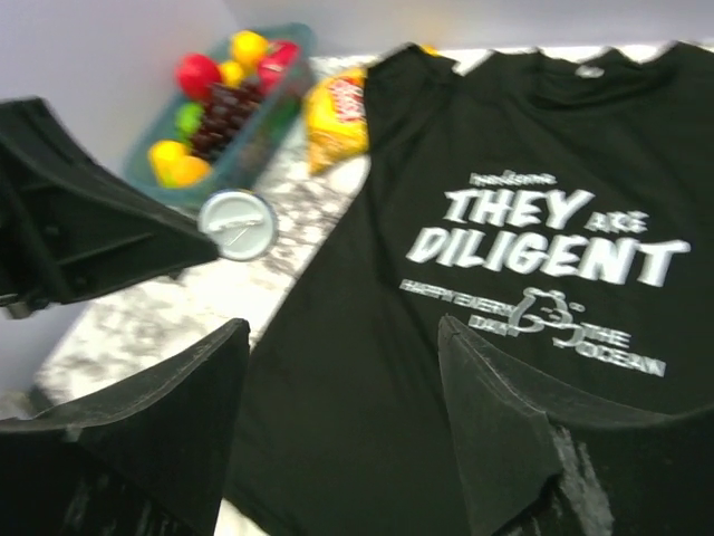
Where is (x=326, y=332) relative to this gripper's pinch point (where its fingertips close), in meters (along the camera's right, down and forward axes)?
(-0.031, 0.048, 0.335)

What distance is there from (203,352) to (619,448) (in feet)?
0.306

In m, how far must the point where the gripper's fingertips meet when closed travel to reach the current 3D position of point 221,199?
0.127

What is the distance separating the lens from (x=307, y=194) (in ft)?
2.027

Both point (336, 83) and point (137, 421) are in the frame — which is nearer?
point (137, 421)

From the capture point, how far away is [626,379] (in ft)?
1.129

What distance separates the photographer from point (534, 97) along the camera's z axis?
0.526 m

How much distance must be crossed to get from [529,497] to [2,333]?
0.815 m

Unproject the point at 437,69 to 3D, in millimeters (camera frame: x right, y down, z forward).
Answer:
(103, -266, 577)

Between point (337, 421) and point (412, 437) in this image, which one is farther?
point (337, 421)

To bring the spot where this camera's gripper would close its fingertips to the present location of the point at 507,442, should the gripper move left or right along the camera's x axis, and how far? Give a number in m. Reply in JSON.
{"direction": "right", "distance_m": 0.033}

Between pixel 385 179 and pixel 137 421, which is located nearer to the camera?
pixel 137 421

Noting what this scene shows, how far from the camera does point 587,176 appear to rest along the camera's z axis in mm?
448

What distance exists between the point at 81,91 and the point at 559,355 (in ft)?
2.436

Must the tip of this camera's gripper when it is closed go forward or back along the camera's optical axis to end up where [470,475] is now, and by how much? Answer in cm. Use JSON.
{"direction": "back", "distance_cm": 4.1}

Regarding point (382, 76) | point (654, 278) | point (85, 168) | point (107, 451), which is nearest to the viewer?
point (107, 451)

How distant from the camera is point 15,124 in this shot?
0.200 meters

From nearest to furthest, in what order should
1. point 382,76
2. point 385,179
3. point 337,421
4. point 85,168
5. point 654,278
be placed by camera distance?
point 85,168 → point 654,278 → point 337,421 → point 385,179 → point 382,76

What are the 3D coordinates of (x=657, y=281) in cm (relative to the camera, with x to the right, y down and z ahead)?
(25.4, 1.0, 37.0)

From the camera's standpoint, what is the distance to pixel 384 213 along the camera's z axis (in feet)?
1.748

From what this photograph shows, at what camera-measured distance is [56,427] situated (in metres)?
0.064

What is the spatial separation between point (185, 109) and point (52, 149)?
57.8 centimetres

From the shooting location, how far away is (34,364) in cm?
69.6

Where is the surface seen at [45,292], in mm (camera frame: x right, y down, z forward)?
(-162, 11, 223)

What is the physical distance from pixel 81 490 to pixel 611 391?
14.81 inches

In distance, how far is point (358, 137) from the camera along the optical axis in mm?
599

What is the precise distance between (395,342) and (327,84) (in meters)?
0.412
